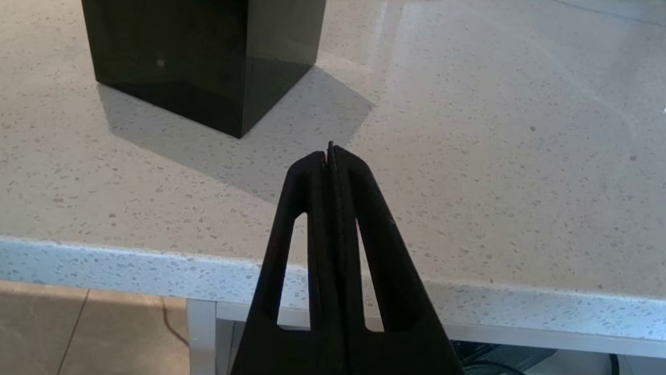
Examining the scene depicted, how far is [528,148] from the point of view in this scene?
0.400 m

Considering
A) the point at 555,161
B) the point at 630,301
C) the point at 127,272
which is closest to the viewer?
the point at 127,272

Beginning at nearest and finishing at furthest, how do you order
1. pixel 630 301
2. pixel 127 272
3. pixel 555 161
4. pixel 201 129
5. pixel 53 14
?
pixel 127 272 → pixel 630 301 → pixel 201 129 → pixel 555 161 → pixel 53 14

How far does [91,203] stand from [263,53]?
14.0cm

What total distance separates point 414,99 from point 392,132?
5.1 centimetres

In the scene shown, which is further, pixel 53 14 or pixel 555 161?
pixel 53 14

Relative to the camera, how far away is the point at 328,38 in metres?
0.476

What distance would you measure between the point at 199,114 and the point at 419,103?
6.95 inches

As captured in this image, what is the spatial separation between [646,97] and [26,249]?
0.510 m

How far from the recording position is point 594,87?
19.08 inches

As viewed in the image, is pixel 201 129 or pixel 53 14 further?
pixel 53 14

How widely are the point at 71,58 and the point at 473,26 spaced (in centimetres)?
38.6

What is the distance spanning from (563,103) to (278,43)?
0.258 meters

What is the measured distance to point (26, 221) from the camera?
273mm

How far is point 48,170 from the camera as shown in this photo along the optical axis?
0.303 m

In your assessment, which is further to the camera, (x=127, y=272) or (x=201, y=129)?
(x=201, y=129)

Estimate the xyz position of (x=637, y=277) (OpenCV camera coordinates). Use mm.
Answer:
(178, 53, 320)

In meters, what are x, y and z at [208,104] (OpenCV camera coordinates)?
(-0.085, -0.056, 0.341)

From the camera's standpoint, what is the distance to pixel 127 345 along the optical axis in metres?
1.100

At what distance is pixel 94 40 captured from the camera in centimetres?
35.0

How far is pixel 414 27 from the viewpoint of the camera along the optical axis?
52.0 cm

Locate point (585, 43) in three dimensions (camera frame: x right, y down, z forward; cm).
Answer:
(25.6, -14.7, 55.1)

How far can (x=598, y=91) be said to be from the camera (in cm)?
48.1
